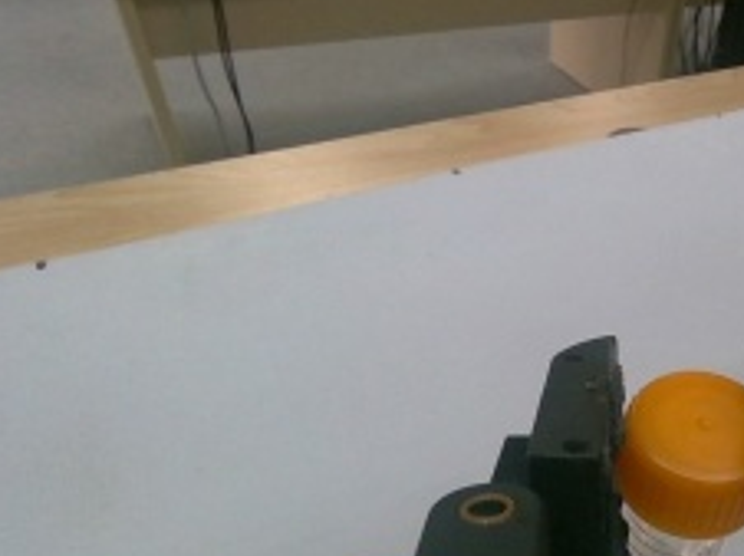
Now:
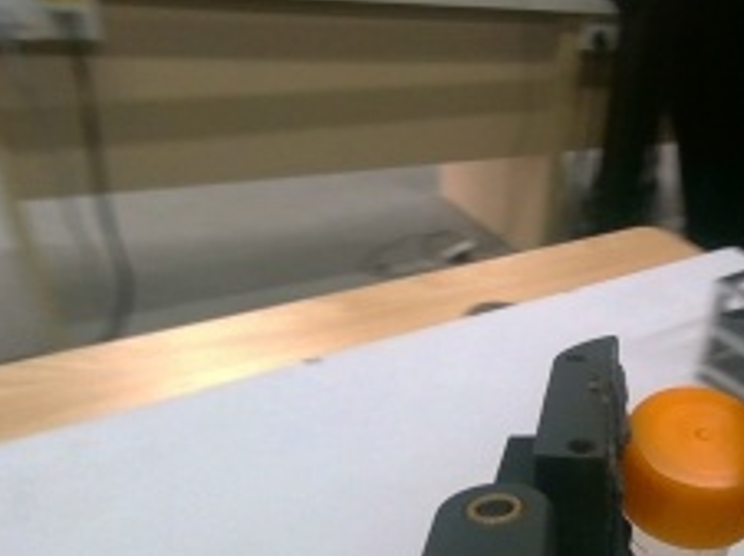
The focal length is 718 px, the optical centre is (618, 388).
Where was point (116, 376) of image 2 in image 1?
[263, 185]
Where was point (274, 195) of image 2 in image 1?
[385, 62]
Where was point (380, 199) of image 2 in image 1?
[488, 66]
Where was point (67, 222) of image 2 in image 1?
[197, 79]
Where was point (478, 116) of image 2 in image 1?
out of view
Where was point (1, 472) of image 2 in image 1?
[167, 260]
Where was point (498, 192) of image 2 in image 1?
[611, 55]
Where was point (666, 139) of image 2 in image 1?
out of view
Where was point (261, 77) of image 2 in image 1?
out of view
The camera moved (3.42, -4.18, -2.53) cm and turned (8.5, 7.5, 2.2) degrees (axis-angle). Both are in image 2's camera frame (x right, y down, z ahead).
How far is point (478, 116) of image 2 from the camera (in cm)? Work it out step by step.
Match in image 1: out of view, so can't triangulate
Depth by eye ~ 165.9 cm
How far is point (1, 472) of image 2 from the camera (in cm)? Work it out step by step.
Match in image 1: (167, 260)
Lens distortion: too large to triangulate
Depth by eye ~ 32.4 cm
